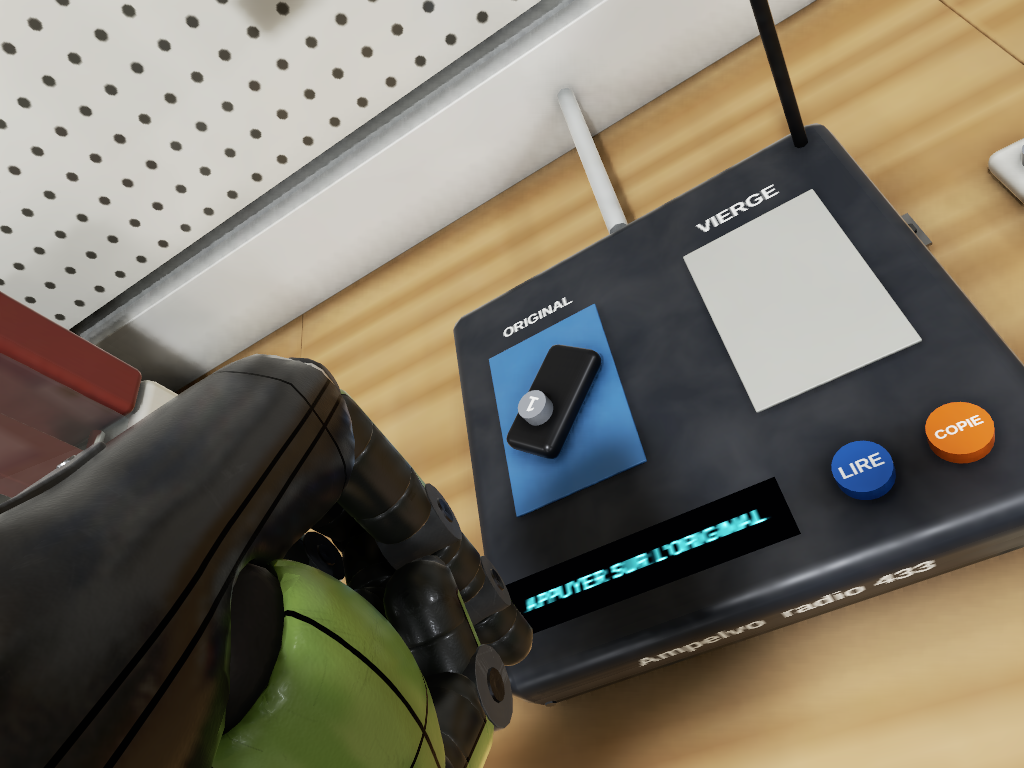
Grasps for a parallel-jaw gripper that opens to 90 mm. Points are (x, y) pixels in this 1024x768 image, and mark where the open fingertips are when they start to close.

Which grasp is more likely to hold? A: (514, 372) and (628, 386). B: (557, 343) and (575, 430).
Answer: A

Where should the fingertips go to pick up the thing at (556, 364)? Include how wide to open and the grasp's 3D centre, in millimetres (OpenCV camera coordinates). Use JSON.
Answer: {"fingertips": [[516, 394], [598, 419]], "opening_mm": 63, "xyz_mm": [25, 13, 411]}

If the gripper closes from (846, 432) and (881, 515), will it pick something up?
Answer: Yes

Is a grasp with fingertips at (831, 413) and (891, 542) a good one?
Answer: Yes

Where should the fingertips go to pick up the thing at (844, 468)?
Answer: [[847, 416], [881, 534]]

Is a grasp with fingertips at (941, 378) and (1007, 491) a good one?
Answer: Yes

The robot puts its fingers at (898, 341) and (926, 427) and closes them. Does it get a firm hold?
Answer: No

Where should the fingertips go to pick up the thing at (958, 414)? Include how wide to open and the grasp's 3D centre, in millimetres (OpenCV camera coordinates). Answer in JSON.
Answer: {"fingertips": [[924, 498], [989, 374]], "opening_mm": 62, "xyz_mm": [187, 21, 295]}

